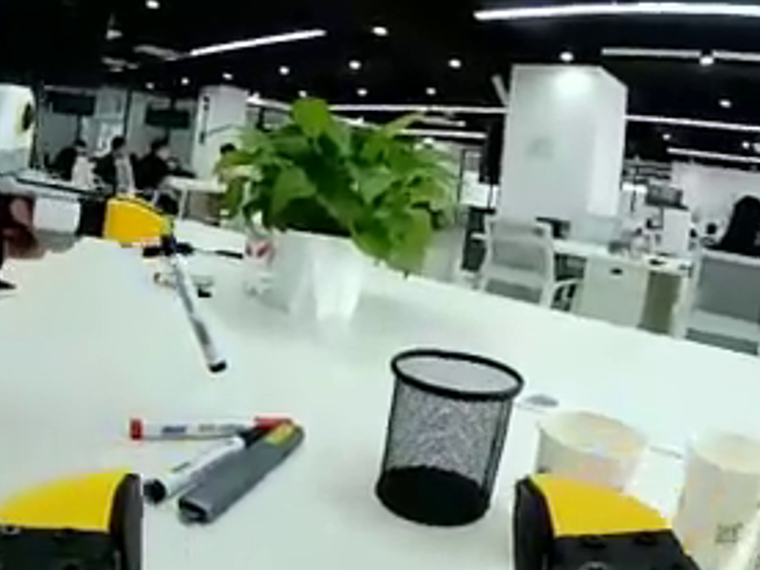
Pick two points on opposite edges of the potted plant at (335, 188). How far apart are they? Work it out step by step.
Real span ≈ 25.3 cm
Opposite edges: (289, 113), (377, 257)
Span in the image = √((377 − 289)² + (257 − 113)²) = 169 px
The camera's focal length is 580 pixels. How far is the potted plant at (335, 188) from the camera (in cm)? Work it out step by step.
Distance = focal length × real span / span in the image = 580 × 25.3 / 169 = 86.8 cm
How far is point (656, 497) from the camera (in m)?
0.362
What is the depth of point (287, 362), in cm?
64.5
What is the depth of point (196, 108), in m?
5.517
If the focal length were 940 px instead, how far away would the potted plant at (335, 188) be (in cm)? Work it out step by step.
Distance = focal length × real span / span in the image = 940 × 25.3 / 169 = 140.7 cm
